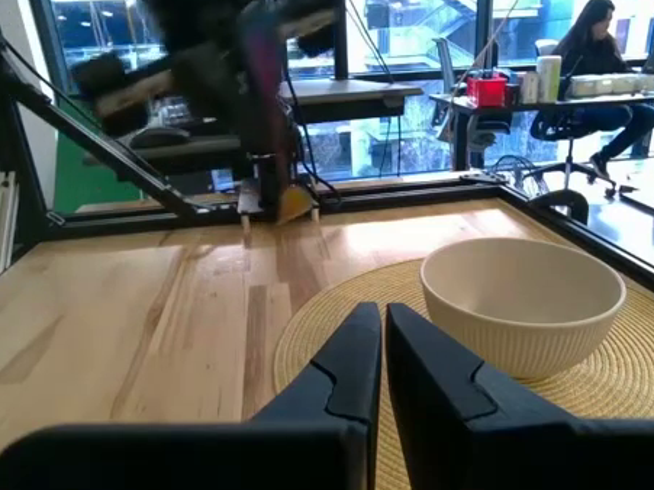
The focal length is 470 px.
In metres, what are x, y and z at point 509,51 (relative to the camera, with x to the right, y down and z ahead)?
(1.318, -1.395, 3.326)

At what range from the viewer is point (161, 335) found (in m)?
0.449

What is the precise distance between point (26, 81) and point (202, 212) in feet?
0.935

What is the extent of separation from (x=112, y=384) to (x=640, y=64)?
3.855m

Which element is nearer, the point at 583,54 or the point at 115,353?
the point at 115,353

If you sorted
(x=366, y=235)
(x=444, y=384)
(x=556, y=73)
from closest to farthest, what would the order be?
1. (x=444, y=384)
2. (x=366, y=235)
3. (x=556, y=73)

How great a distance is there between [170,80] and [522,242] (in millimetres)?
313

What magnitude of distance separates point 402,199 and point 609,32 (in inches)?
119.33

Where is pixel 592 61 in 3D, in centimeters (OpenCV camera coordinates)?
(168.7, -116.6, 291.0)

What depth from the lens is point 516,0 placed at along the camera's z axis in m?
3.212

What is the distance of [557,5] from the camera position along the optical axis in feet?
10.624

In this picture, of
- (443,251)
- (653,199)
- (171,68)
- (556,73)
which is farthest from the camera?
(653,199)

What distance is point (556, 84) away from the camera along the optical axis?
7.401 ft

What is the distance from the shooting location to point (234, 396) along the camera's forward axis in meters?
0.361

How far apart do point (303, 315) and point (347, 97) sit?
2.447 feet

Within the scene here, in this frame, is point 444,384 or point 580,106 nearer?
point 444,384

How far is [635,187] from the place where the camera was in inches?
132.98

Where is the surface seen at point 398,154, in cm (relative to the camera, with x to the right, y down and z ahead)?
(46.9, -59.6, 308.1)

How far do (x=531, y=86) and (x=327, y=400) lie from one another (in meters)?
2.526

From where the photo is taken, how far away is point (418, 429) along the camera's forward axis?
7.8cm

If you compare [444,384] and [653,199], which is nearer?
[444,384]

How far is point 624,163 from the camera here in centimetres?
349.9

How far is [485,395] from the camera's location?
64 millimetres
